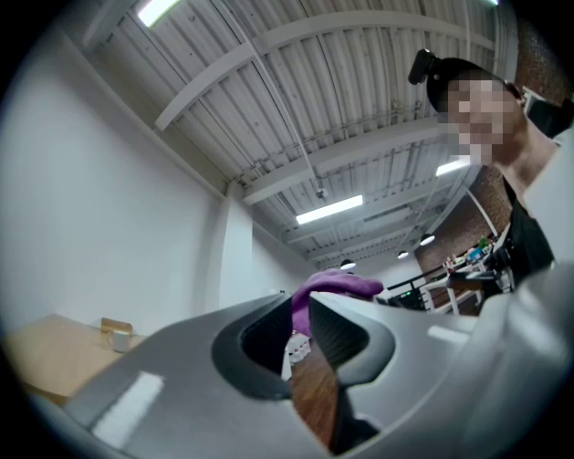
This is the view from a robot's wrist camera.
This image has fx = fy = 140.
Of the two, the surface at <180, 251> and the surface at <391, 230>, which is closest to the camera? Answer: The surface at <180, 251> sits closer.
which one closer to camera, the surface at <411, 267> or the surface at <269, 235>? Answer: The surface at <269, 235> sits closer.
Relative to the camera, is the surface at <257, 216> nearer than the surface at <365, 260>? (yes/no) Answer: yes
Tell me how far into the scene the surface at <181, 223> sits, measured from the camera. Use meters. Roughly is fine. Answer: 1.2 m from the camera.
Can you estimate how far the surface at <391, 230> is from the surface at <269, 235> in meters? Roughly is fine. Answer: About 3.1 m apart.
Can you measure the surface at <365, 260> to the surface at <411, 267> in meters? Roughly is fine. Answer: Roughly 1.4 m in a straight line.
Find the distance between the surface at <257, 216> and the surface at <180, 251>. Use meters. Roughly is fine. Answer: Around 1.5 m, point to point.
